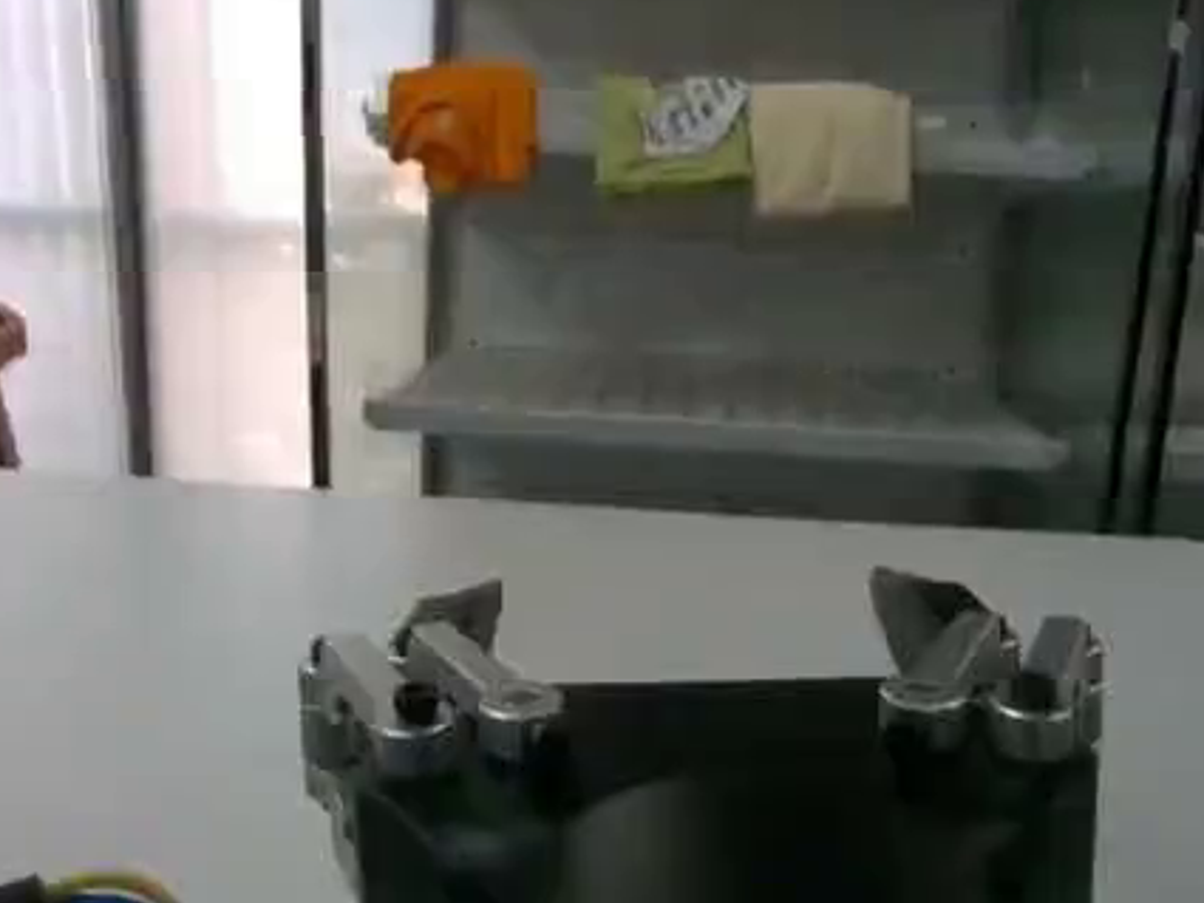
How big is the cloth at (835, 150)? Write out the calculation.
Physical span ≈ 18.8 cm
Endpoints: (754, 150), (910, 150)
Span in pixels = 910 - 754 = 156 px
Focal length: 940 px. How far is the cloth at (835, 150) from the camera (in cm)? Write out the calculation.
Depth = focal length * physical span / span in pixels = 940 * 18.8 / 156 = 113.3 cm
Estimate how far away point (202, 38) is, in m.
1.757
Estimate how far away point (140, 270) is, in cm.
184.6
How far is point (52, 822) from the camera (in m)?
0.318
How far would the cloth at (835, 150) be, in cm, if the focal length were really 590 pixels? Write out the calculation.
Depth = focal length * physical span / span in pixels = 590 * 18.8 / 156 = 71.1 cm
